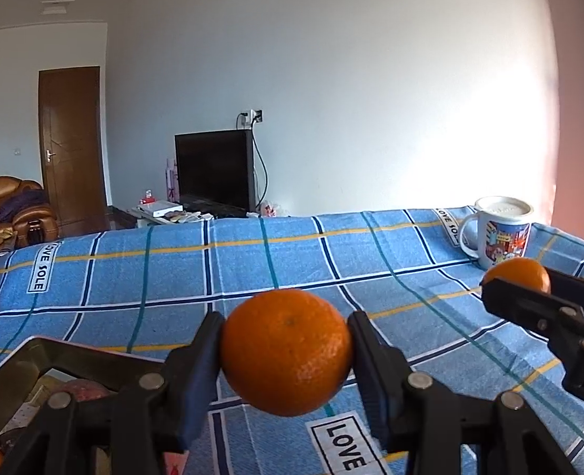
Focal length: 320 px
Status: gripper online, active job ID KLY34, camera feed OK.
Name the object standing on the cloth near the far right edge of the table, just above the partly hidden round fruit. It is a white mug with a colourful printed picture on it.
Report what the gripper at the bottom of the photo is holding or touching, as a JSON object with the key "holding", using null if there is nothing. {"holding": "orange fruit"}
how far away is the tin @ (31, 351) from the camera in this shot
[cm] The camera is 18.4 centimetres from the tin @ (31, 351).
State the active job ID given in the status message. The active job ID is KLY34.
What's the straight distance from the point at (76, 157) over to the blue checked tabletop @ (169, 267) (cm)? The distance is about 416.9 centimetres.
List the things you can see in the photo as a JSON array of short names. ["orange fruit between black gripper fingers", "second orange fruit", "mug", "metal container", "blue checked cloth", "television", "door", "brown armchair", "wall socket with cables", "black mechanical part at the right edge"]
